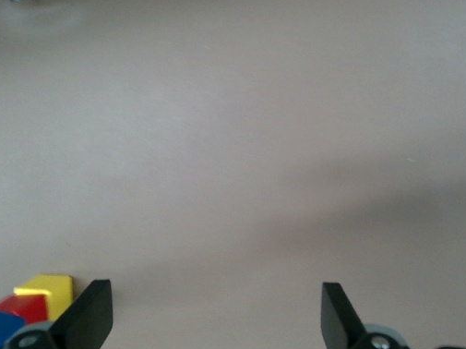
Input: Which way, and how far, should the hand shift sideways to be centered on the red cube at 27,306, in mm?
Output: Approximately 248 millimetres left.
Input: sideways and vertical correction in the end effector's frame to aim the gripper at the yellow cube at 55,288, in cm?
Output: You'd move 23.7 centimetres left and 14.4 centimetres down.
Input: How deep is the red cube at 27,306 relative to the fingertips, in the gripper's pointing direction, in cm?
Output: Roughly 24.9 centimetres ahead of the tips.
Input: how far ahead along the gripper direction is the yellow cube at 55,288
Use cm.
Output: 29.5 centimetres.
